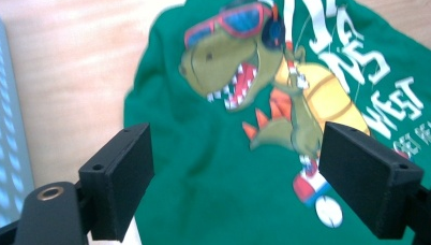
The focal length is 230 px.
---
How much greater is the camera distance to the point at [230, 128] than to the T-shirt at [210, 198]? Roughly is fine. In this image, the point at [230, 128] is behind the T-shirt at [210, 198] by roughly 31 mm.
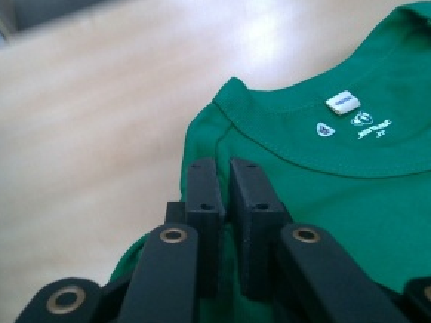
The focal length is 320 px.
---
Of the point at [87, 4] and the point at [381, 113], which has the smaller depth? Looking at the point at [87, 4] and the point at [381, 113], what sits nearer the lens is the point at [381, 113].
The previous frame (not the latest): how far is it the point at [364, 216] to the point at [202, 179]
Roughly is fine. Measured in 3D, the distance from the point at [364, 216] to the point at [202, 179] is 106 mm.
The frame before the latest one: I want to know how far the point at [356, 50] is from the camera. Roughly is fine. The point at [356, 50] sits 242 mm from the camera.
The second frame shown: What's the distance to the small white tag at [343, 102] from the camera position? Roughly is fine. Looking through the camera, the small white tag at [343, 102] is about 204 mm away.
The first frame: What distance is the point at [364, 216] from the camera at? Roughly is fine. The point at [364, 216] has a depth from the camera of 72 mm.
